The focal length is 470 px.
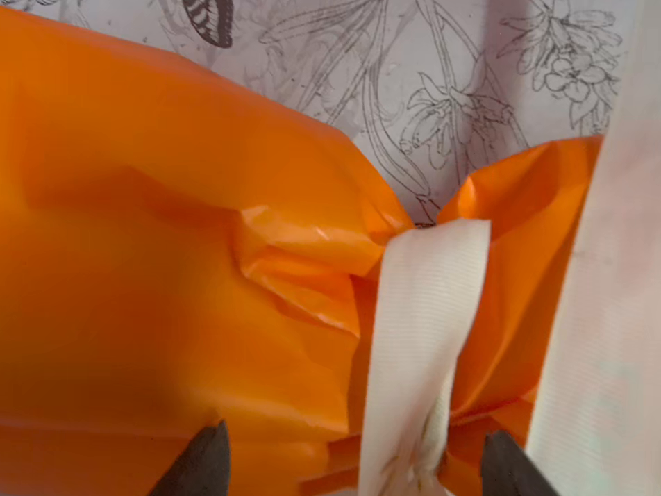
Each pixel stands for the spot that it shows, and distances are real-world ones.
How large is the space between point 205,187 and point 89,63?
50 mm

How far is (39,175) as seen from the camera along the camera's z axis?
0.391 feet

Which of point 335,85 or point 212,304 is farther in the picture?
point 335,85

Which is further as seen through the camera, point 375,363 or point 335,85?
point 335,85

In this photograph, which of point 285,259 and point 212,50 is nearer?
point 285,259

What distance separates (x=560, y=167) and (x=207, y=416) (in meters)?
0.101

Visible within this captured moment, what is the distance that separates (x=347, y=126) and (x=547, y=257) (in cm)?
11.0

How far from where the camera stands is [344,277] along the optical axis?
117 mm

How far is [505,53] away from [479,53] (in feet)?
0.036

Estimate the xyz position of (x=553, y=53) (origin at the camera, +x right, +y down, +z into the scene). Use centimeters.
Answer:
(9.2, -7.6, 18.2)

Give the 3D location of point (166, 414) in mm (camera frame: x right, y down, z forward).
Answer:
(-37, 34, 113)

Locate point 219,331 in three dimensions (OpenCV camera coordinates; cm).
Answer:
(-2.6, 1.8, 11.3)

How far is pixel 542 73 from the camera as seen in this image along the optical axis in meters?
0.182

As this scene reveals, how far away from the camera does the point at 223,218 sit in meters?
0.112

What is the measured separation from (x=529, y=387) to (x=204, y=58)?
19.0 cm

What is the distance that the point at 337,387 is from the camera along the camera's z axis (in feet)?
0.375

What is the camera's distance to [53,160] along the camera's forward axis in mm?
119

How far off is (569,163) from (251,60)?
0.154 m

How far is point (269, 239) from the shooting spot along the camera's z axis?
11.0cm

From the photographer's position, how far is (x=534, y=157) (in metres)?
0.122

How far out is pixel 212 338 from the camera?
11.3cm
